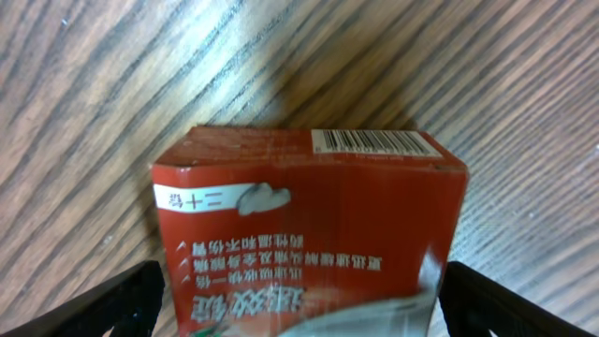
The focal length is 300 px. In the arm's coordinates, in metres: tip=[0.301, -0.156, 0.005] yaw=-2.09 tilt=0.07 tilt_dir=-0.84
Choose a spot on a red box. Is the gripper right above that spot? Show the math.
Red box: at (309, 214)
Spot straight below the gripper: (296, 278)
Gap right in the image ≈ 0.002 m
Gap up in the image ≈ 0.032 m
Image right, in the arm's axes = (cos(yaw), sin(yaw)) = (cos(-2.09), sin(-2.09)) = (-0.496, -0.868)
Image up, in the arm's axes = (-sin(yaw), cos(yaw)) = (0.868, -0.496)
Move = gap right * image right + gap up * image up = 0.002 * (-0.496, -0.868) + 0.032 * (0.868, -0.496) = (0.027, -0.018) m
New position = tip + move = (0.301, -0.156) + (0.027, -0.018) = (0.328, -0.174) m
Length of the move = sqrt(0.027^2 + (-0.018)^2) = 0.032 m
Lined up (within 0.02 m)? 0.032 >= 0.02, so no
